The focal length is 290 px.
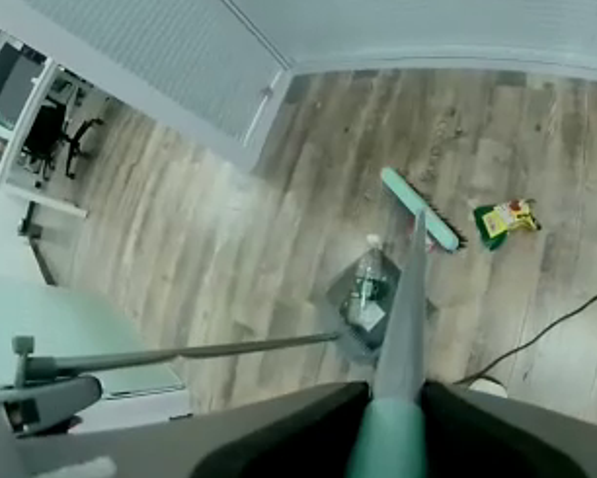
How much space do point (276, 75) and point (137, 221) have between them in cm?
111.2

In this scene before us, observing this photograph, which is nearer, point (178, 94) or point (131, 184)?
point (178, 94)

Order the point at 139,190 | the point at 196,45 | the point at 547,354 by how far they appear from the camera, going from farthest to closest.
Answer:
the point at 139,190
the point at 196,45
the point at 547,354

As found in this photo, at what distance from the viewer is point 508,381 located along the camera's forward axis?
1.665 feet

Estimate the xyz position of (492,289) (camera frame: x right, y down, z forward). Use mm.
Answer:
(445, 122, 579)

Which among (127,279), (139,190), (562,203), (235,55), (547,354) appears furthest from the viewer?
(139,190)

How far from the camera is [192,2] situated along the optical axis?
831 millimetres

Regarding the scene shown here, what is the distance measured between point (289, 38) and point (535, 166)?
962 millimetres

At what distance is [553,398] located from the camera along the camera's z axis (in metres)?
0.43

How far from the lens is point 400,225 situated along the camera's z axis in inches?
30.02

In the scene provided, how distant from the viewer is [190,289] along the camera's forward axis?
124.1 centimetres

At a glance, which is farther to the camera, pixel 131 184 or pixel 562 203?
pixel 131 184

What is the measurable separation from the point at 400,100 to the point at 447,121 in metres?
0.19

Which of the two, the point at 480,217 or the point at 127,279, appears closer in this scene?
the point at 480,217

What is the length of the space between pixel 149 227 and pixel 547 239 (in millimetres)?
1726

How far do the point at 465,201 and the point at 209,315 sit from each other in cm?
96.9

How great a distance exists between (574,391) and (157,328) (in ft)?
5.07

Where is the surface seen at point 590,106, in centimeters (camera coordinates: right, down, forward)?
(75.3, -38.7, 49.9)

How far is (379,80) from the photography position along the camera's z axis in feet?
3.08

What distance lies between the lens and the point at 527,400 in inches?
18.44

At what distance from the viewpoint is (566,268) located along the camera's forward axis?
48.0 cm

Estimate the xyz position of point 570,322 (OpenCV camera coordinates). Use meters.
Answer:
(0.584, 0.193, 0.449)

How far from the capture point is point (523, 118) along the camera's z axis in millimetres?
613
